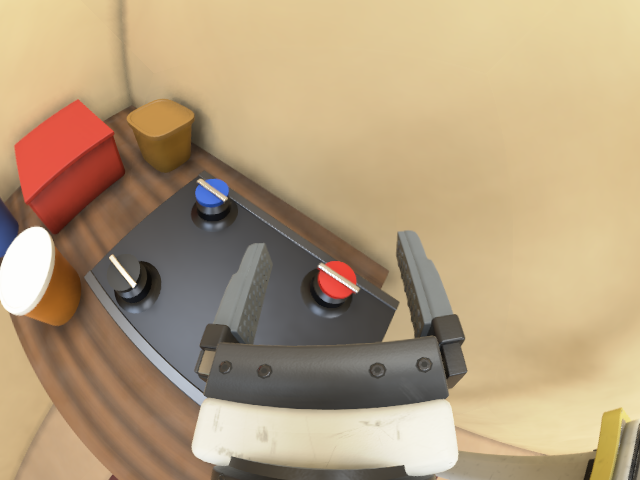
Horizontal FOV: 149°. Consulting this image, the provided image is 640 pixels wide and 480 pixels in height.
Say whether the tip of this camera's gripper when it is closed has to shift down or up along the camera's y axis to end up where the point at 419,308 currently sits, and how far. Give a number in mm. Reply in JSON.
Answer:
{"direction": "down", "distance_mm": 21}

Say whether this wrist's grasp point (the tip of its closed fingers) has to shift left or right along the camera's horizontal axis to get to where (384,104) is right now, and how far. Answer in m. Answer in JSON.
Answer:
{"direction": "right", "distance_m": 0.058}

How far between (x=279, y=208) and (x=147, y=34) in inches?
17.37

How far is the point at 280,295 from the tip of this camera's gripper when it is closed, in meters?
0.161

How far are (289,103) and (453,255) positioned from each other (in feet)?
0.927

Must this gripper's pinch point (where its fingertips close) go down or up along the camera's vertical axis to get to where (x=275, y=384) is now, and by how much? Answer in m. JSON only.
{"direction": "down", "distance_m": 0.035}

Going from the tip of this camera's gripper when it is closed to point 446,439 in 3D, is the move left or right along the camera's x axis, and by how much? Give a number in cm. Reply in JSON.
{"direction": "right", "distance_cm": 2.3}

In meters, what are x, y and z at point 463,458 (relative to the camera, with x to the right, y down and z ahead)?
(0.355, 0.541, 0.361)

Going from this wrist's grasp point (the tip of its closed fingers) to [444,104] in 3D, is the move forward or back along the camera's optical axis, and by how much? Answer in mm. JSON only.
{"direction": "forward", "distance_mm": 51}

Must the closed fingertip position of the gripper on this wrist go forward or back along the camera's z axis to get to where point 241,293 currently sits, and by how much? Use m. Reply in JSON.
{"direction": "back", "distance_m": 0.028}

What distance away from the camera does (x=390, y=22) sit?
0.150 meters

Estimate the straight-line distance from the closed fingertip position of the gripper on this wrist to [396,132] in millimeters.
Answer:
166

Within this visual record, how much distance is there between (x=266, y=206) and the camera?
0.382m

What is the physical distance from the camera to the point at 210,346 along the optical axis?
78 millimetres

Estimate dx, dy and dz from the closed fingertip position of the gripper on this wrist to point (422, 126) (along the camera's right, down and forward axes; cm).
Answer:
(9.4, -11.5, 7.8)

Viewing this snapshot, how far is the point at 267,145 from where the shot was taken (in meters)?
0.330

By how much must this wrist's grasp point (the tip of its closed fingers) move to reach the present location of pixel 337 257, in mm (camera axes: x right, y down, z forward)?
(20, 21, 236)

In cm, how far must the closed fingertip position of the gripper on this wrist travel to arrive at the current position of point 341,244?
25.3

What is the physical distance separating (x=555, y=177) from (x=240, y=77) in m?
0.384

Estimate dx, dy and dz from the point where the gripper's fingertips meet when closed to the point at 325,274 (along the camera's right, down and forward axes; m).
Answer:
(0.000, 0.031, 0.125)
